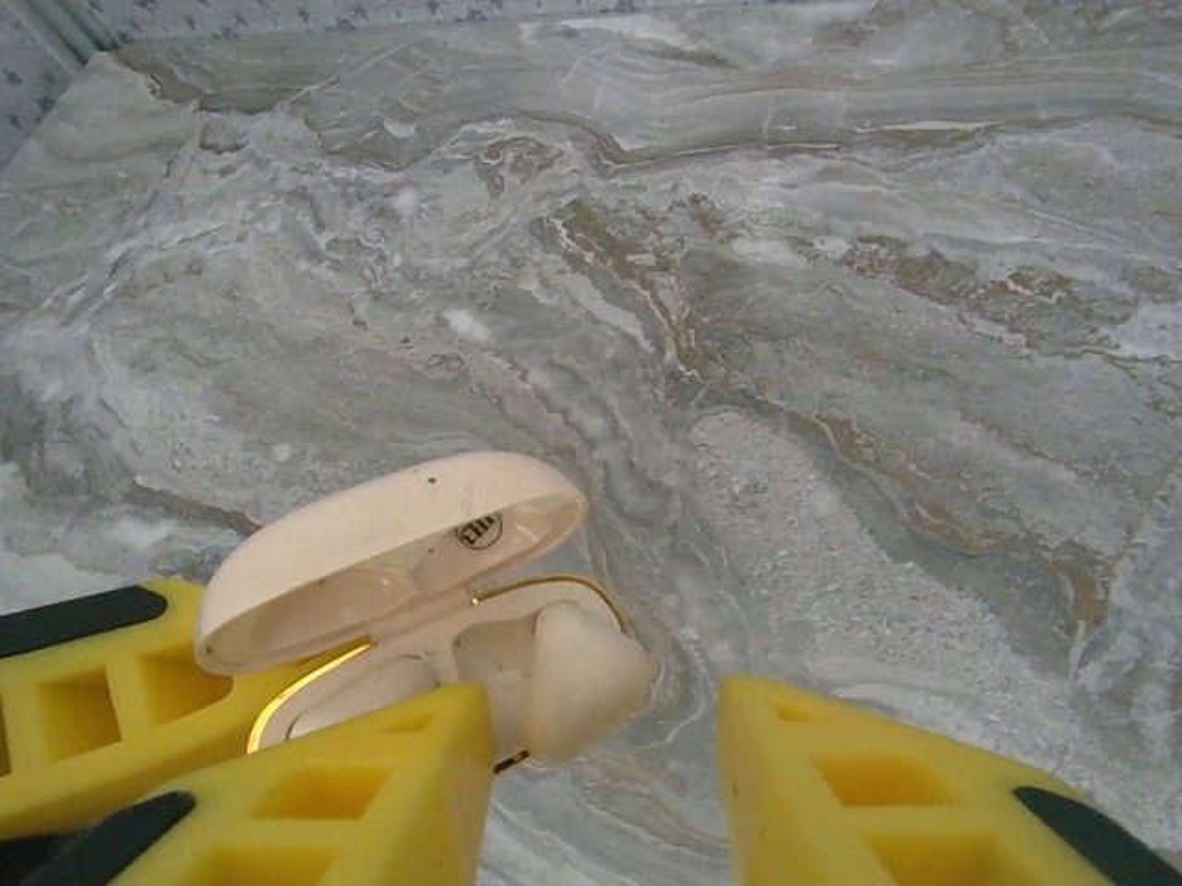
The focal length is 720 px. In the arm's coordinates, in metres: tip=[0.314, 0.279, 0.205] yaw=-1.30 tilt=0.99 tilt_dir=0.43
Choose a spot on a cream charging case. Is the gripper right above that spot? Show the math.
Cream charging case: pixel (379, 563)
Going straight down, the gripper lands at: (616, 726)
Gap right in the image ~ -0.024 m
Gap up in the image ~ 0.017 m
Image right, in the arm's axes = (cos(yaw), sin(yaw)) = (cos(-1.30), sin(-1.30)) = (0.267, -0.964)
Image up, in the arm's axes = (-sin(yaw), cos(yaw)) = (0.964, 0.267)
Move = gap right * image right + gap up * image up = -0.024 * (0.267, -0.964) + 0.017 * (0.964, 0.267) = (0.010, 0.028) m
New position = tip + move = (0.314, 0.279) + (0.010, 0.028) = (0.324, 0.307) m
Length of the move = sqrt(0.010**2 + 0.028**2) = 0.030 m
Lined up (within 0.02 m)? 0.030 >= 0.02, so no
